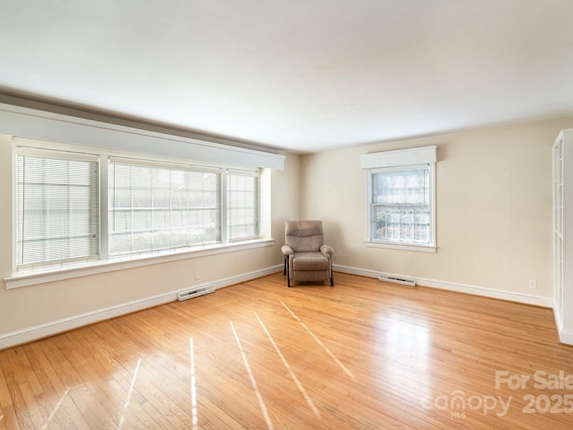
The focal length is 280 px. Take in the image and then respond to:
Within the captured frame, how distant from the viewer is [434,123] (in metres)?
3.72

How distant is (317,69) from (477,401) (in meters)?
2.58

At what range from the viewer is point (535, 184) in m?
3.72

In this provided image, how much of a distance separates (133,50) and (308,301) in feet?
10.9

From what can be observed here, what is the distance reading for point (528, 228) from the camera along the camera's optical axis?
377 cm

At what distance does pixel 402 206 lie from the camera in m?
4.83

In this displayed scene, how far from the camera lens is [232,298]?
13.1 ft

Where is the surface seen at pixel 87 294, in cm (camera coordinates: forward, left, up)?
(307, 221, -88)

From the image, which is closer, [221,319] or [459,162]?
[221,319]

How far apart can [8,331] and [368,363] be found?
3285mm

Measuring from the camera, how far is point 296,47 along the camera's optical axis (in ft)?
6.11

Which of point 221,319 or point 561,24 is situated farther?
point 221,319

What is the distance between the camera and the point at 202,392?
1.99 meters

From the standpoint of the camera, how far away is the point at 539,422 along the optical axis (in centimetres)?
177

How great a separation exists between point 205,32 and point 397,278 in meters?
4.38

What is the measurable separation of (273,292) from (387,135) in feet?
9.60

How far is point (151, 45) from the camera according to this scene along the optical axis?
1793 mm

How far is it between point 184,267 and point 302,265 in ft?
5.82

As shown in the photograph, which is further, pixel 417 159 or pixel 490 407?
pixel 417 159

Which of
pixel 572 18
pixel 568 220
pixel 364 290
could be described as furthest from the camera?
pixel 364 290

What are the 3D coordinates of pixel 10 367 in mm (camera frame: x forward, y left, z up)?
(2260, 2270, -1249)

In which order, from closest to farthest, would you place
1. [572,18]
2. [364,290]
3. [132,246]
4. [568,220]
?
[572,18]
[568,220]
[132,246]
[364,290]

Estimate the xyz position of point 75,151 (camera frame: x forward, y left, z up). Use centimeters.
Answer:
(308, 235, 70)
